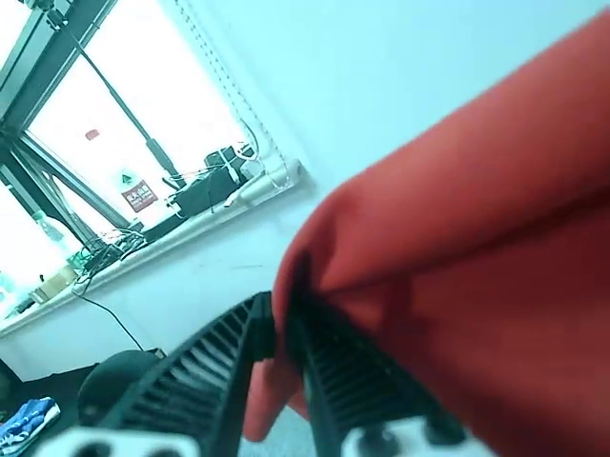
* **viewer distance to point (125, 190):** 48.4 inches
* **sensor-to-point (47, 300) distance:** 61.8 inches
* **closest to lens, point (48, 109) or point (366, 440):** point (366, 440)
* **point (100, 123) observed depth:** 44.3 inches
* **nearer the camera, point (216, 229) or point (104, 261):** point (216, 229)
